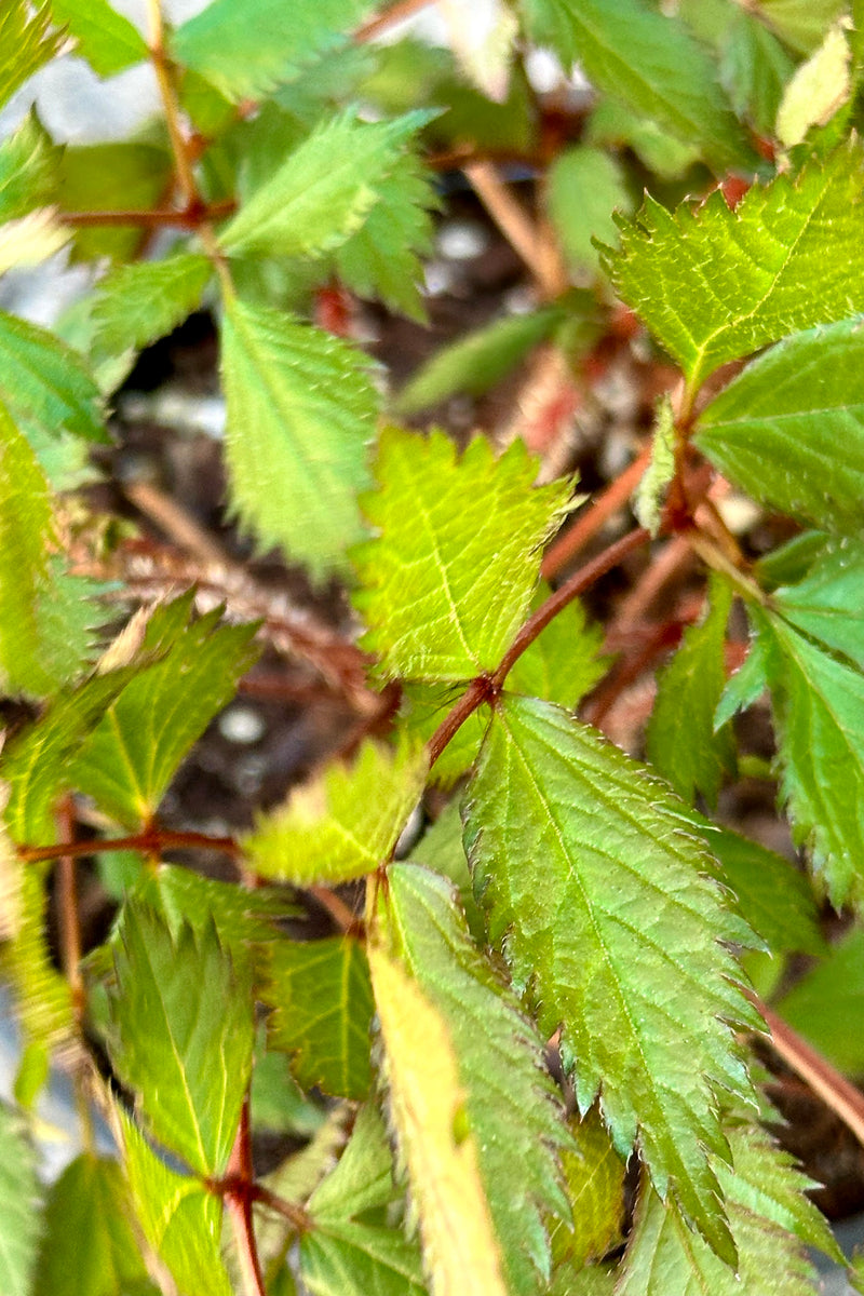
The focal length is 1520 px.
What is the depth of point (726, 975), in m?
0.125
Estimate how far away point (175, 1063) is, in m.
0.137
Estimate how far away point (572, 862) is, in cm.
12.7
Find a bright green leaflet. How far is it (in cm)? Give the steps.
Pixel: (611, 939)
Opposite edges: (511, 698), (732, 1257)
Span in pixels = sqrt((732 - 511)^2 + (1257 - 698)^2) = 601 px
Actual span ≈ 5.0 cm
Depth = focal length * actual span / span in pixels = 1520 * 5.0 / 601 = 12.6 cm
